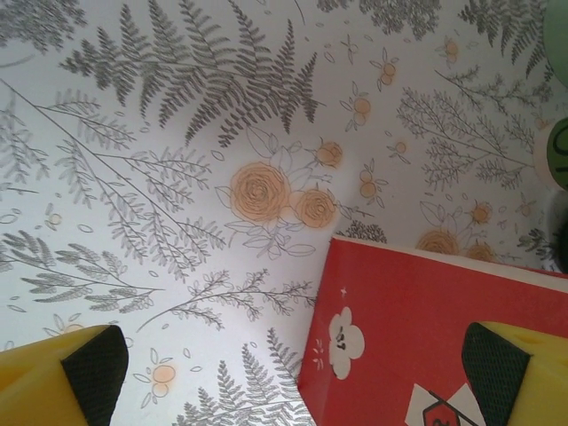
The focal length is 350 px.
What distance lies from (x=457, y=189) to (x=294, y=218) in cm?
13.8

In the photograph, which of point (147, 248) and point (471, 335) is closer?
point (471, 335)

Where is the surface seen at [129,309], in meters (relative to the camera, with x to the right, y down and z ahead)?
(-0.096, 0.058, 0.210)

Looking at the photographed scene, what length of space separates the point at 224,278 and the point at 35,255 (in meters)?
0.11

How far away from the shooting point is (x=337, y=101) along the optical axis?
0.810 feet

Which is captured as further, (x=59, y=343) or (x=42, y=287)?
(x=42, y=287)

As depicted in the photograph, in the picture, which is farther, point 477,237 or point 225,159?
point 477,237

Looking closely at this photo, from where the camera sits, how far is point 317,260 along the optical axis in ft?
0.80

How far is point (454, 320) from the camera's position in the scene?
0.13 meters

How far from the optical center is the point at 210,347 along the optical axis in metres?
0.22

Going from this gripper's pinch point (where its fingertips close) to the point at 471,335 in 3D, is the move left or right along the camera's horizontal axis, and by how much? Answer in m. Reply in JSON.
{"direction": "right", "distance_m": 0.047}

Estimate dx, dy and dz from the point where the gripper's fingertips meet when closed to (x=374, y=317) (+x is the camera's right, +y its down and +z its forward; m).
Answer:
(0.044, 0.019, 0.085)

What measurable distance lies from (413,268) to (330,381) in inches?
3.69

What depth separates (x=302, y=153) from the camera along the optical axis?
240 mm

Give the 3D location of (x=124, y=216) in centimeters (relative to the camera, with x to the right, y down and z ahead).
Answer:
(-9.9, 0.2, 20.9)

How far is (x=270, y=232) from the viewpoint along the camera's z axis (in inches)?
9.20

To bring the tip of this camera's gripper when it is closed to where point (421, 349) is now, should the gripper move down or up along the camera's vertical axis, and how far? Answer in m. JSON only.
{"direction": "down", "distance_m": 0.024}

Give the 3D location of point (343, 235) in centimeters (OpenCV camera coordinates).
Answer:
(4.0, 1.6, 24.7)

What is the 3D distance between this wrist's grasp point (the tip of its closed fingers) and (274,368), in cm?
15.8

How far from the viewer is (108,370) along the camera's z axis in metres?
0.09

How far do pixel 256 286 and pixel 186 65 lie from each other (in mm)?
150

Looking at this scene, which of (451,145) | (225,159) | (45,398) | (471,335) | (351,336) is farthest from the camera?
(451,145)

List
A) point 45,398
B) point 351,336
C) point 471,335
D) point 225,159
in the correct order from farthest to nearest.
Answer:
point 225,159, point 351,336, point 471,335, point 45,398

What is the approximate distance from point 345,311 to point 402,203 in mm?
101

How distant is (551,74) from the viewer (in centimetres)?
30.3

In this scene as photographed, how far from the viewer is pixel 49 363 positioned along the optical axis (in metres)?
0.07

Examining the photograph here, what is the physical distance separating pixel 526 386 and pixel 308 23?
9.56 inches
